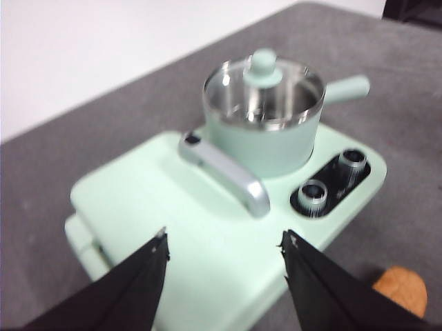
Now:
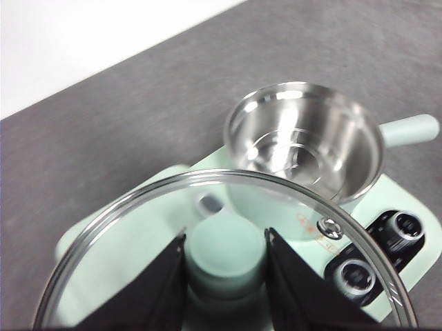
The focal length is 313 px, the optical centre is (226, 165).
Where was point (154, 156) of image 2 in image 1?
hidden
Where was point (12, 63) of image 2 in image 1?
[35, 82]
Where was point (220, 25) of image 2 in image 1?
[204, 55]
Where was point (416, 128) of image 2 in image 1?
[351, 86]
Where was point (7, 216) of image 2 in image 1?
[27, 196]
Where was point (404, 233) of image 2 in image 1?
[351, 162]
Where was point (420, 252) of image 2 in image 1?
[369, 178]
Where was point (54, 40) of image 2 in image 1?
[69, 64]
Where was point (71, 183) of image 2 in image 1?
[82, 169]
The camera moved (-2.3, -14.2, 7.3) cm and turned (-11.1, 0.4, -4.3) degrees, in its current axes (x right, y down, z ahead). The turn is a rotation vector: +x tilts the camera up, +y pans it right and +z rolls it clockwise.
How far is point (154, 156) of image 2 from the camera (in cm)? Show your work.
Same point in image 1: hidden, so can't triangulate
Depth by eye ~ 47.9 cm
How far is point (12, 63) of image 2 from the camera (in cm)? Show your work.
Same point in image 1: (35, 82)
Lens distortion: small
With the camera's turn undone = (35, 82) rotated by (11.1, -0.4, 4.3) degrees = (26, -4)
Parallax in y = -4 - 63 = -67 px
Pixels from centre = -4 - 165 = -169 px
Depth = (focal length * move down - pixels from centre * move ahead) / parallax = (313 * (-14.2) - (-169) * 7.3) / (-67) = (-4444.6 - (-1233.7)) / (-67) = -3210.9 / (-67) = 47.9 cm
